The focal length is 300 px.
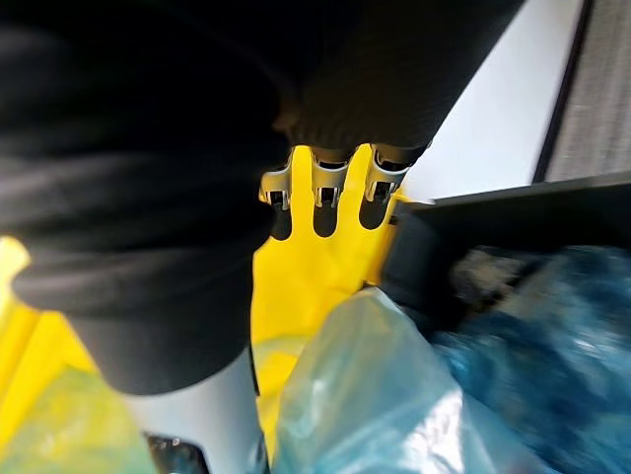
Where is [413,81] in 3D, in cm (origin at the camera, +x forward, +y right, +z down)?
(6.1, 2.1, -3.4)

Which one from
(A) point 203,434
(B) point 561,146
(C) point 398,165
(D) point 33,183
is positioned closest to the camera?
(D) point 33,183

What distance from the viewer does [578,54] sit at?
2.113 feet

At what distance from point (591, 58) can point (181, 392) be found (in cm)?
97.7

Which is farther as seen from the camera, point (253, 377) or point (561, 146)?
point (561, 146)

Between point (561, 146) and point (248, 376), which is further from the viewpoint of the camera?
point (561, 146)

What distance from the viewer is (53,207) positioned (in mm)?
42

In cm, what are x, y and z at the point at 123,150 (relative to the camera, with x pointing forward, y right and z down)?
(4.1, -2.5, -1.3)

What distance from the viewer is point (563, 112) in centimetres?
62.4

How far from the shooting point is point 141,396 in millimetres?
56

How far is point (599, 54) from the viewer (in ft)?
2.06

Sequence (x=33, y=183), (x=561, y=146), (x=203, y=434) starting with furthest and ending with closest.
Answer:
(x=561, y=146)
(x=203, y=434)
(x=33, y=183)

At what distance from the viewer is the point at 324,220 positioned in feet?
0.57

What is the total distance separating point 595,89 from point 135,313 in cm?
91.2

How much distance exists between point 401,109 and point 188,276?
0.191ft

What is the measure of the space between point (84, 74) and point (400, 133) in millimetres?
66

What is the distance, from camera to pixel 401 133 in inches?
3.05

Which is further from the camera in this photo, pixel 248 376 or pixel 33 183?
pixel 248 376

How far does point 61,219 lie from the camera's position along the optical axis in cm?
4.3

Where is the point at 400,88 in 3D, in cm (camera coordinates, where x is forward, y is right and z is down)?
(6.2, 1.9, -3.3)

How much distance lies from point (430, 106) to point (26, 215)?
0.260ft

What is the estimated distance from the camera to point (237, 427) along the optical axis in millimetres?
65

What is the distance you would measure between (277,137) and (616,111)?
0.83 m
